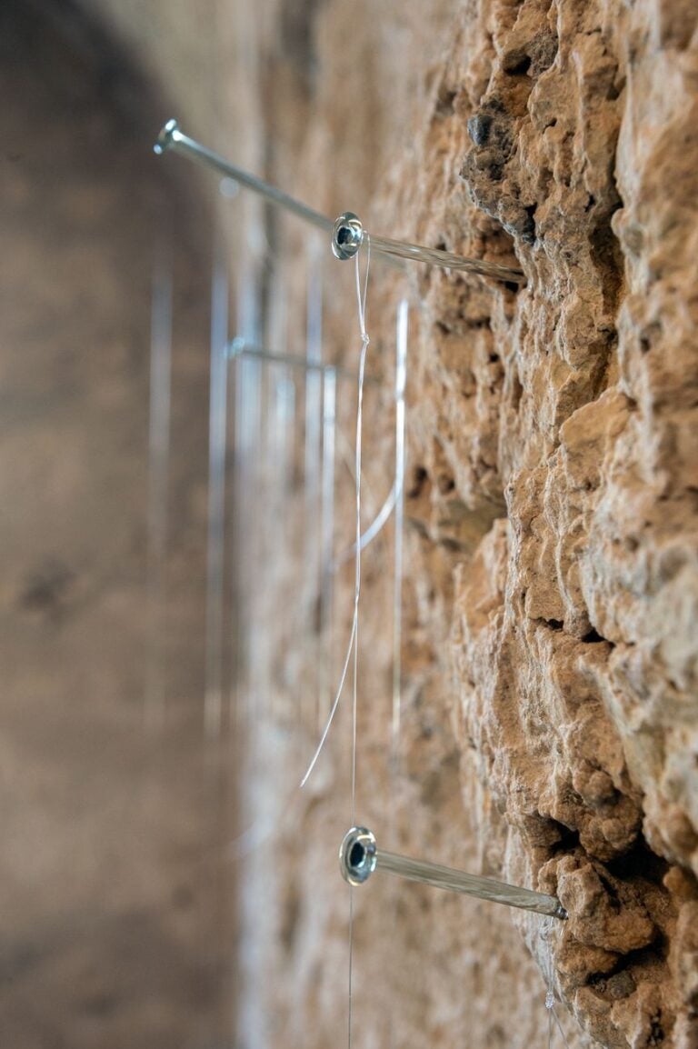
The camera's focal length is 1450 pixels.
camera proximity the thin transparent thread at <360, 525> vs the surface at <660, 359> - The surface at <660, 359>.
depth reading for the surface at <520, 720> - 31 cm.
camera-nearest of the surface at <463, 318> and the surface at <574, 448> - The surface at <574, 448>.
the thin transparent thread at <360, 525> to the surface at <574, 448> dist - 10 cm.
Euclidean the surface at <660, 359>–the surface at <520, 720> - 9 cm.
